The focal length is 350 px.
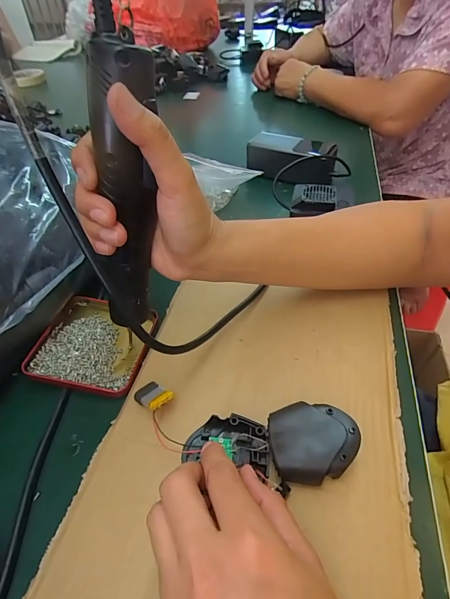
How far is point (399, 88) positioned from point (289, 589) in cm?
76.8

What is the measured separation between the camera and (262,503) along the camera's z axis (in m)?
0.202

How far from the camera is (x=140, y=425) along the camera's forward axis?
0.271 metres

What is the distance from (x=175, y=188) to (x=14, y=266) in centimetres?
16.0

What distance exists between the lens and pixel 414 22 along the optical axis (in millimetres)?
710

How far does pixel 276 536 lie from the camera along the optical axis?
160 mm

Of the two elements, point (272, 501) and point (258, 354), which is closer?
point (272, 501)

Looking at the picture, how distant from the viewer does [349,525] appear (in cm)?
22.7

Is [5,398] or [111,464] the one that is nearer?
[111,464]

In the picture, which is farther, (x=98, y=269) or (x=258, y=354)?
(x=258, y=354)

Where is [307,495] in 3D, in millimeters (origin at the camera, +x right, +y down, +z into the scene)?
(56, 134, 239)

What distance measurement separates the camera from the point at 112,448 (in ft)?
0.854

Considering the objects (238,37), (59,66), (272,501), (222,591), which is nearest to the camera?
(222,591)

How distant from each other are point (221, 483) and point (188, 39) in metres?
1.416

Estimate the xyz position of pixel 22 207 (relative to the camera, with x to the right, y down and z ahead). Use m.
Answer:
(-0.179, -0.081, 0.308)

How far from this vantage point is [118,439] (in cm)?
26.4

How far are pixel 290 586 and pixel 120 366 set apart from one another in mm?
220

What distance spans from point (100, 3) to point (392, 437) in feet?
1.102

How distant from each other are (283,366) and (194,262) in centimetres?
12.4

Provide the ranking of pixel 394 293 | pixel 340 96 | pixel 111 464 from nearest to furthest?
pixel 111 464
pixel 394 293
pixel 340 96

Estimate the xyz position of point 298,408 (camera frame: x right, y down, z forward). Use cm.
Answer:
(5.4, 8.1, 25.9)

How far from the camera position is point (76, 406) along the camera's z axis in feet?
0.975

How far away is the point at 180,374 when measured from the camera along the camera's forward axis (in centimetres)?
30.0
